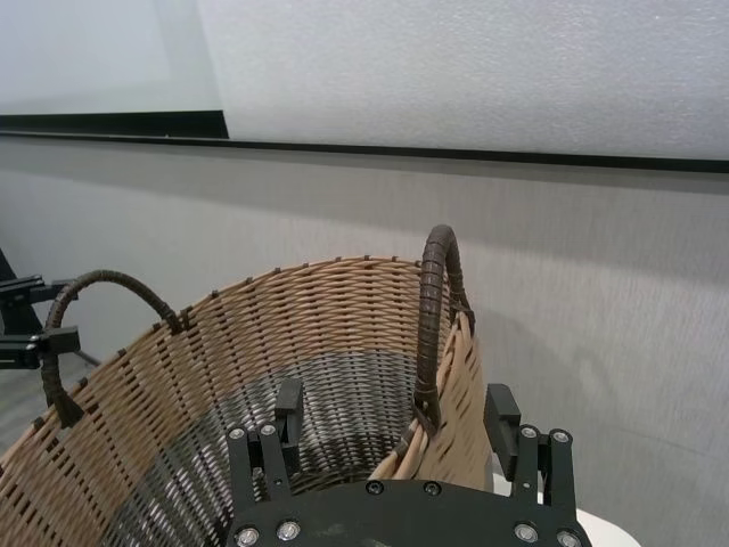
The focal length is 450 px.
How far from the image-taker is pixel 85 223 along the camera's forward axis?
1311mm

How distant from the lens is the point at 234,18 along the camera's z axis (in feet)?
2.067

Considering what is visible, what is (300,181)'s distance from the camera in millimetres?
729

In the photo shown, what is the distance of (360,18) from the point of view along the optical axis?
0.523 metres

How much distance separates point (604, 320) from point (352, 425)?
0.338 meters

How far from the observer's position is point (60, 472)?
1.131 feet

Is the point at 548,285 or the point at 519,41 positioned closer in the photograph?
the point at 519,41

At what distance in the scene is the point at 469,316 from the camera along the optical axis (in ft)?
1.140

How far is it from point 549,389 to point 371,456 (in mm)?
263

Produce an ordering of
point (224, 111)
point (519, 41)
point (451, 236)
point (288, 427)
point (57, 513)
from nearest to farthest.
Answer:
1. point (288, 427)
2. point (451, 236)
3. point (57, 513)
4. point (519, 41)
5. point (224, 111)

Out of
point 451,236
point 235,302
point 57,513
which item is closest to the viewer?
point 451,236

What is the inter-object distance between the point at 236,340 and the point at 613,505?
0.588 m

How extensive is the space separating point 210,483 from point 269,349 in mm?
165

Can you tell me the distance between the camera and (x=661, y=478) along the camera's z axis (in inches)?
22.97

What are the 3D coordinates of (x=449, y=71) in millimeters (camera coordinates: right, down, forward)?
(93, -225, 491)

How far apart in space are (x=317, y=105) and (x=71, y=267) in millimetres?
1364

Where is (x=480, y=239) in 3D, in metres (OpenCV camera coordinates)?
(0.150, -0.047, 0.586)

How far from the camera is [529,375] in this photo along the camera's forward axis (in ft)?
2.079

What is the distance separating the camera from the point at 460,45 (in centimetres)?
47.2

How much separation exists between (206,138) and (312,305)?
42.6 cm

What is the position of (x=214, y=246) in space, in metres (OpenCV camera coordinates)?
(-0.321, -0.063, 0.960)

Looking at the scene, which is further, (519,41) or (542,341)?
(542,341)

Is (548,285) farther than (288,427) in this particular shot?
Yes
